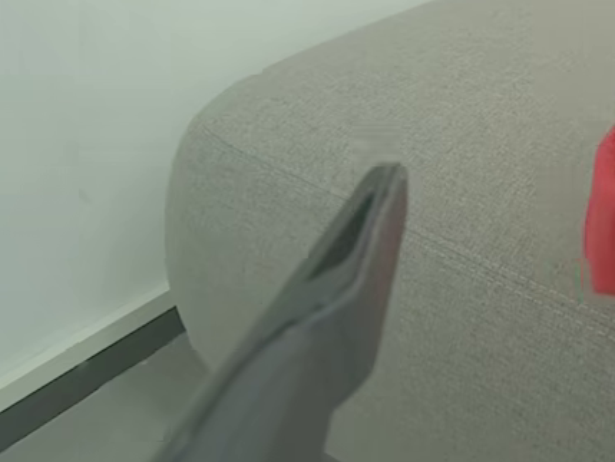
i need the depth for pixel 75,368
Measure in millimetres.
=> 762 millimetres
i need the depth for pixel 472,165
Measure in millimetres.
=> 449 millimetres
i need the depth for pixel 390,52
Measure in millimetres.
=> 592 millimetres
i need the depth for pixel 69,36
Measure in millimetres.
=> 637 millimetres
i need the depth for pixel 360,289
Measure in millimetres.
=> 93 millimetres
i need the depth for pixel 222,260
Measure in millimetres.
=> 554 millimetres
